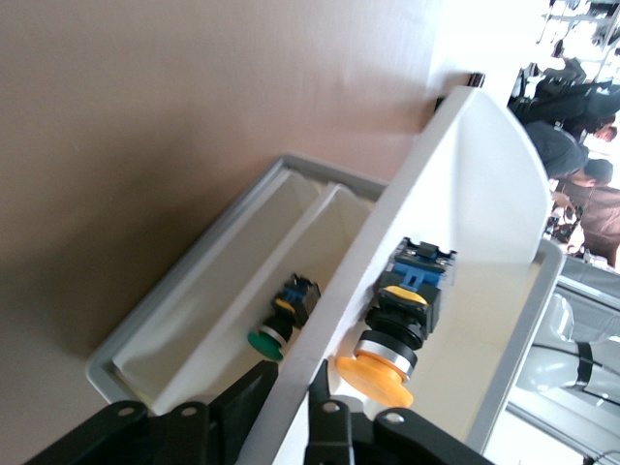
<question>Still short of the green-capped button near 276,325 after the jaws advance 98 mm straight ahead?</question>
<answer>yes</answer>
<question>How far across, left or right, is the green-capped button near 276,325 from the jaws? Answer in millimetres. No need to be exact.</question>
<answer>left: 25 mm</answer>
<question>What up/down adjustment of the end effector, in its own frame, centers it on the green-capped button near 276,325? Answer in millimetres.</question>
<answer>down: 39 mm</answer>
